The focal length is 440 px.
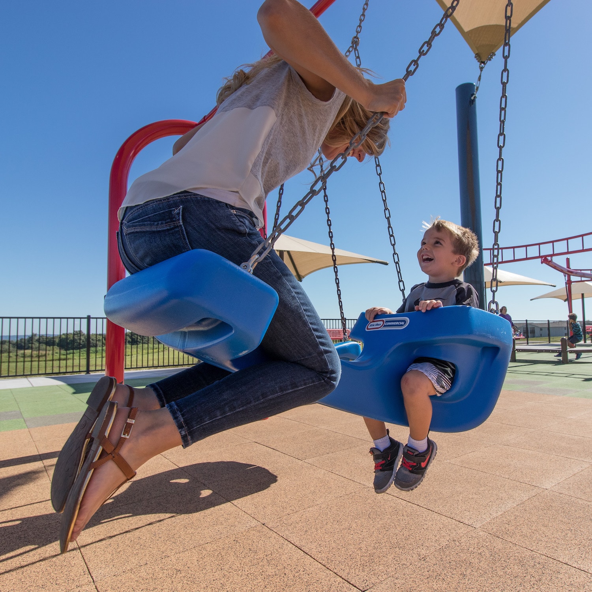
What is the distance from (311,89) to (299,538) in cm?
178

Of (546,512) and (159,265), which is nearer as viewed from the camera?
(159,265)

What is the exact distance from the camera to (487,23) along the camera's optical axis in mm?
3861

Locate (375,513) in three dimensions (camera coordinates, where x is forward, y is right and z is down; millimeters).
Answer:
(2180, 396, 1077)

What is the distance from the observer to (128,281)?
3.52ft

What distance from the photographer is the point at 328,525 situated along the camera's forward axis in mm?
2051

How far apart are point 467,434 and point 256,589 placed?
276 cm

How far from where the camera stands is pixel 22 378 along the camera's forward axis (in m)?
8.46

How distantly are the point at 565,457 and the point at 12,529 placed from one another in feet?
11.2

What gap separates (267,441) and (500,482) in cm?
181

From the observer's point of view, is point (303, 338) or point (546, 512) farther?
point (546, 512)

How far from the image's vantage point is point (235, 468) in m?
2.96

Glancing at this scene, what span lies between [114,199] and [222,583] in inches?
118

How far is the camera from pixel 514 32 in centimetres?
402

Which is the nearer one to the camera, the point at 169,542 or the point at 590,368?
the point at 169,542

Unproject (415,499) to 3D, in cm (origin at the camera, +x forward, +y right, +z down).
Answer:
(236, 64, 109)

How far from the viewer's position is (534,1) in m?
3.67

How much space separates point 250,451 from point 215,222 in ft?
8.82

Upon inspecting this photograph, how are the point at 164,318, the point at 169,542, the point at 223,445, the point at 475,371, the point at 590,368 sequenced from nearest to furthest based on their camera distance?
the point at 164,318
the point at 475,371
the point at 169,542
the point at 223,445
the point at 590,368

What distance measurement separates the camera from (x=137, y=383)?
7.20 metres

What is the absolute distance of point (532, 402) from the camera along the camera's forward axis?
5402 mm

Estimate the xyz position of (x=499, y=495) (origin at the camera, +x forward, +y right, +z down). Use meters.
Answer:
(2.41, 1.11, 1.09)

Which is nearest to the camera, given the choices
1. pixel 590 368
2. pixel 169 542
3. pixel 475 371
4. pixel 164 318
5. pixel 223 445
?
pixel 164 318
